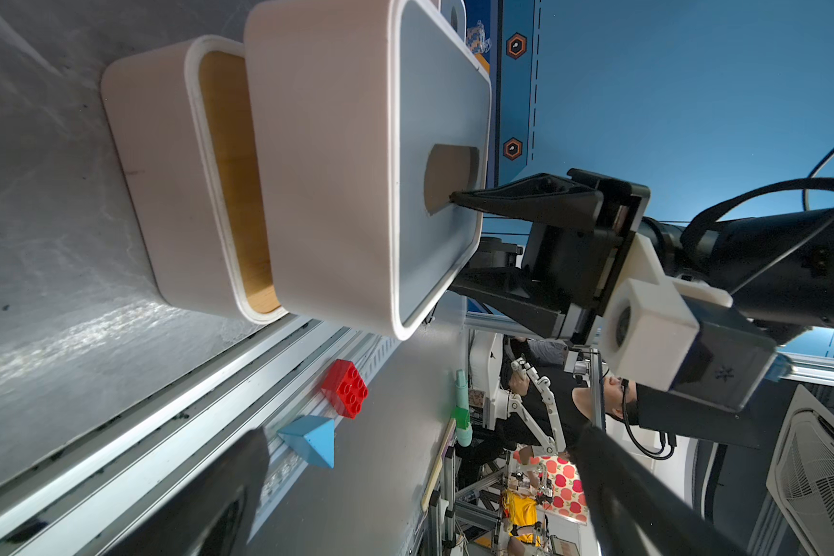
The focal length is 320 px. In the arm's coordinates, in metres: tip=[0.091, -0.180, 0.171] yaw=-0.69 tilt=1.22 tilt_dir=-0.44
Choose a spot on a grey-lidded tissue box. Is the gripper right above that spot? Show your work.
Grey-lidded tissue box: pixel (333, 170)
Going straight down, the gripper lands at: (98, 349)
Gap right in the image ≈ 0.023 m
Gap up in the image ≈ 0.075 m
Image right, in the arm's axes = (cos(yaw), sin(yaw)) = (cos(-0.69), sin(-0.69)) = (0.771, -0.637)
Image up, in the arm's axes = (-sin(yaw), cos(yaw)) = (0.637, 0.771)
Move = gap right × image right + gap up × image up = 0.023 × (0.771, -0.637) + 0.075 × (0.637, 0.771) = (0.066, 0.043) m
Goal = tip + move = (0.091, -0.180) + (0.066, 0.043) = (0.157, -0.137) m
Length of the move = √(0.066² + 0.043²) = 0.079 m
Lined up (within 0.02 m)? 0.079 ≥ 0.02, so no
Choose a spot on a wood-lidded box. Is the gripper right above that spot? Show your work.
Wood-lidded box: pixel (165, 180)
Going straight down, the gripper lands at: (98, 349)
Gap right in the image ≈ 0.022 m
Gap up in the image ≈ 0.071 m
Image right, in the arm's axes = (cos(yaw), sin(yaw)) = (cos(-0.69), sin(-0.69)) = (0.771, -0.637)
Image up, in the arm's axes = (-sin(yaw), cos(yaw)) = (0.637, 0.771)
Move = gap right × image right + gap up × image up = 0.022 × (0.771, -0.637) + 0.071 × (0.637, 0.771) = (0.062, 0.041) m
Goal = tip + move = (0.091, -0.180) + (0.062, 0.041) = (0.153, -0.139) m
Length of the move = √(0.062² + 0.041²) = 0.074 m
Lined up (within 0.02 m)? 0.074 ≥ 0.02, so no
